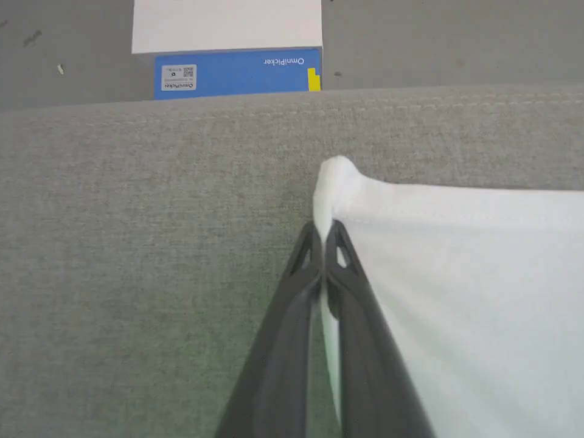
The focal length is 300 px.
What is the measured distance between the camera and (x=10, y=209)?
13.1 centimetres

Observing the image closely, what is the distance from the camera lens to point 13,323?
12.4 centimetres

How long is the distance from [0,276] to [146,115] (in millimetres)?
91

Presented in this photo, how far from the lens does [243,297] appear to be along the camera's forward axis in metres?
0.12

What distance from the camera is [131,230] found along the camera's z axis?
12.1cm

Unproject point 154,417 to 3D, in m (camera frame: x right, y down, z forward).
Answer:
(-0.052, 0.075, 0.116)

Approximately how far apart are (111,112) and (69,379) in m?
0.11

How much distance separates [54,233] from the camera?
0.415 ft

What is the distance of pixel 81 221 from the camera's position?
4.96 inches

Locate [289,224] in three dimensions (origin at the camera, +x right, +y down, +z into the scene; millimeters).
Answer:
(-1, 2, 116)

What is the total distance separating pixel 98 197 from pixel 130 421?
88mm

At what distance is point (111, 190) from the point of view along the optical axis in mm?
125

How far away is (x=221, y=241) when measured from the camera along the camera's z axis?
0.12 m

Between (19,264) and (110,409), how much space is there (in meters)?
0.07

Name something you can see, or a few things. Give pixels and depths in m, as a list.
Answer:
- grey fabric-covered worktop (107, 244): 0.124 m
